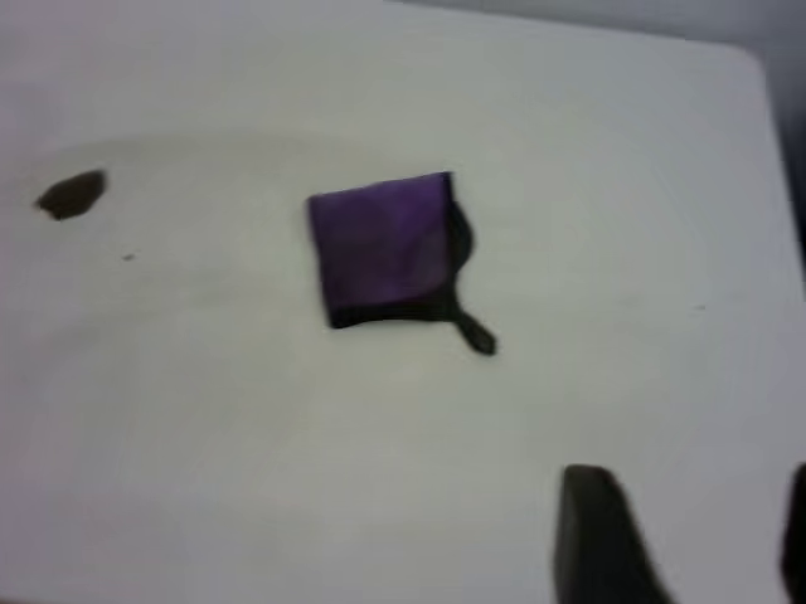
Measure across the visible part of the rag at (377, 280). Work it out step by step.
Physical span ≈ 11.1 cm
Opposite edges: (322, 291), (465, 263)
Apparent span = √((465 - 322)² + (291 - 263)²) = 146 px
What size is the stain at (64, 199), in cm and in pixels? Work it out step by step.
Physical span ≈ 5.0 cm
Opposite edges: (41, 209), (105, 184)
Apparent span = √((105 - 41)² + (209 - 184)²) = 69 px
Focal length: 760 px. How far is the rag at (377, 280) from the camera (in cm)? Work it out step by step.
Distance from the camera = focal length · physical span / apparent span = 760 · 11.1 / 146 = 57.8 cm
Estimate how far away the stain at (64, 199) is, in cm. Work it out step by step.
Distance from the camera = focal length · physical span / apparent span = 760 · 5.0 / 69 = 55.1 cm
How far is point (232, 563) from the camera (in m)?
0.465
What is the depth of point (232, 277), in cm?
56.5
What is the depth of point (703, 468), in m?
0.517
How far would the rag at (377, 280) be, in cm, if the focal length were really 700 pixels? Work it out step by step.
Distance from the camera = focal length · physical span / apparent span = 700 · 11.1 / 146 = 53.2 cm
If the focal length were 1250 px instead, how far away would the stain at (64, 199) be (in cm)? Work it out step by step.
Distance from the camera = focal length · physical span / apparent span = 1250 · 5.0 / 69 = 90.6 cm
